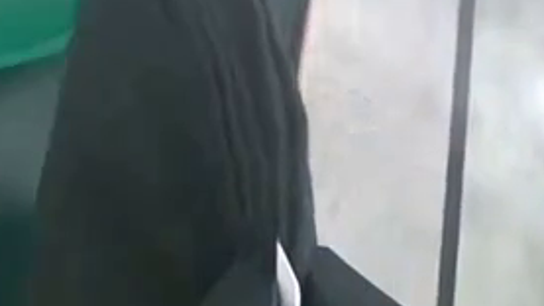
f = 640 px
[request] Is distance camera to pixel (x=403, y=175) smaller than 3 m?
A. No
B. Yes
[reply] B
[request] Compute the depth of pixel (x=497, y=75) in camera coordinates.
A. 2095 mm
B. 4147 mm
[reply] A
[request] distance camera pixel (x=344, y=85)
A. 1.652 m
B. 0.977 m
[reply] A
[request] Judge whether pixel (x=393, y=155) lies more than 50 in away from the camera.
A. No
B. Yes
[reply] B
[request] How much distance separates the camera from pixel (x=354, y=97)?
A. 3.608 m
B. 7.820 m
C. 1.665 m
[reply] C
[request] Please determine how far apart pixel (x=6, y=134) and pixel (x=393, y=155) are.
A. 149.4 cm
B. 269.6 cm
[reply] A
